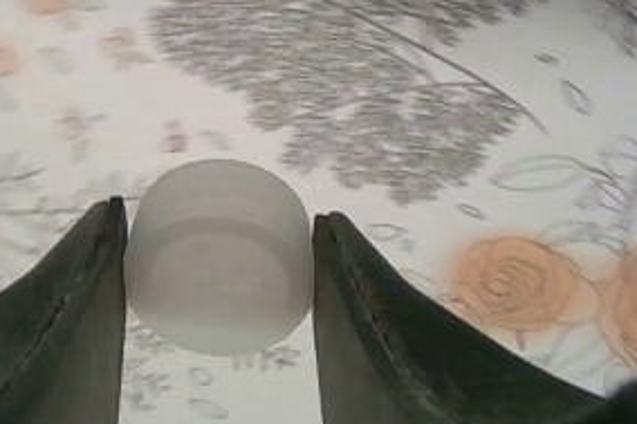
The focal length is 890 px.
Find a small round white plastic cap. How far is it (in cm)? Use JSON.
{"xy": [220, 245], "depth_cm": 14.0}
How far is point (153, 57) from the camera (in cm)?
22.8
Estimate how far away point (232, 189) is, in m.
0.144
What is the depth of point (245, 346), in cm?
14.8
